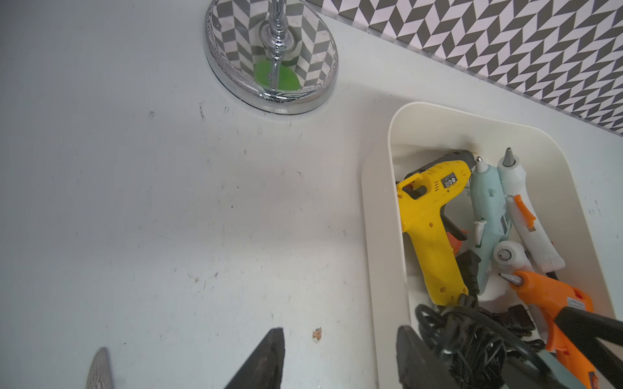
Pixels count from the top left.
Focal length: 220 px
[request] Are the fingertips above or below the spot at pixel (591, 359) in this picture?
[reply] Above.
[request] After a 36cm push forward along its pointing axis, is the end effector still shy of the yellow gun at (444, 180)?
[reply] No.
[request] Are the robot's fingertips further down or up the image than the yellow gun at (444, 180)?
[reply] Down.
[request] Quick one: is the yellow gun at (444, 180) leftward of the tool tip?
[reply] No.
